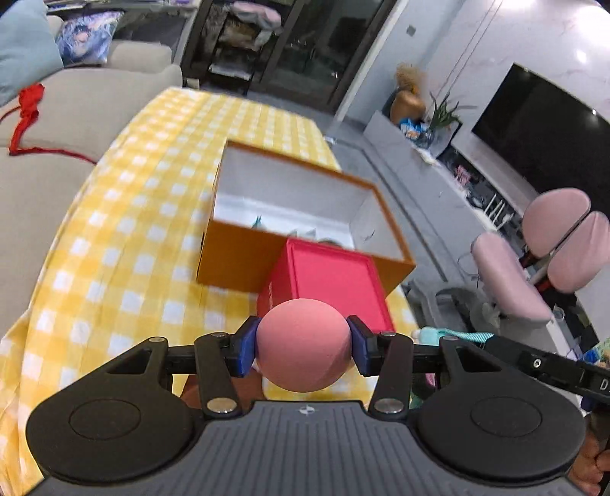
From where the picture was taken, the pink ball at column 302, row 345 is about 0.1 m away.
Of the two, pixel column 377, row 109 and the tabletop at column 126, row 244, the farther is pixel column 377, row 109.
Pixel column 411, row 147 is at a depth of 2.1 m.
